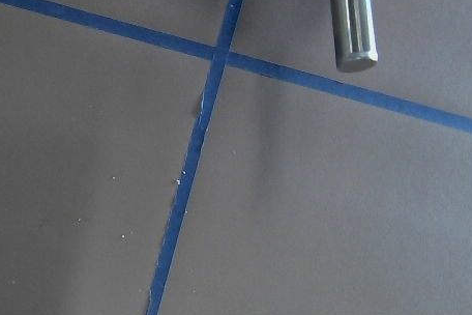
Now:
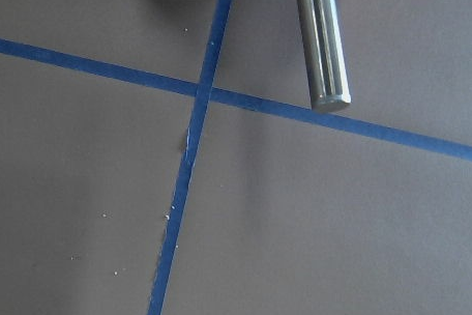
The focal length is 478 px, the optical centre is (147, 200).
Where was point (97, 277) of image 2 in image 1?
[104, 239]
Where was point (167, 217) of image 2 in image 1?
[177, 182]
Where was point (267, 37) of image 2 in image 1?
[288, 2]
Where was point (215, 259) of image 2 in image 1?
[224, 227]
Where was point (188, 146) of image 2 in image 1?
[202, 111]
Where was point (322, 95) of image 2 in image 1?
[348, 52]
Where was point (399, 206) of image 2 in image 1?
[412, 181]
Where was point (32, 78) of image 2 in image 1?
[46, 33]
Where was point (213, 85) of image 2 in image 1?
[231, 49]
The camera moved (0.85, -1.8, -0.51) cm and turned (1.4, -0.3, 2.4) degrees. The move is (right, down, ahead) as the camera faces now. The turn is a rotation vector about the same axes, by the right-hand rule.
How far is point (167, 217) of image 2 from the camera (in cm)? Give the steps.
Same point in image 1: (177, 182)
Lens distortion: small
With the camera's turn undone = (177, 182) rotated by (-1.4, 0.3, -2.4) degrees = (179, 192)
Parallax in y = 192 - 217 = -25 px
Pixels from centre = 192 - 200 = -8 px
Depth = (focal length · move down - pixels from centre · move ahead) / parallax = (478 · (-1.8) - (-8) · (-0.51)) / (-25) = (-860.4 - 4.08) / (-25) = -864.48 / (-25) = 34.6 cm
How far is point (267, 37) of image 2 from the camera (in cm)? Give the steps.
Same point in image 1: (288, 2)
Lens distortion: small
With the camera's turn undone = (288, 2) rotated by (-1.4, 0.3, -2.4) degrees = (281, 10)
Parallax in y = 10 - 37 = -27 px
Pixels from centre = 10 - 200 = -190 px
Depth = (focal length · move down - pixels from centre · move ahead) / parallax = (478 · (-1.8) - (-190) · (-0.51)) / (-27) = (-860.4 - 96.9) / (-27) = -957.3 / (-27) = 35.5 cm
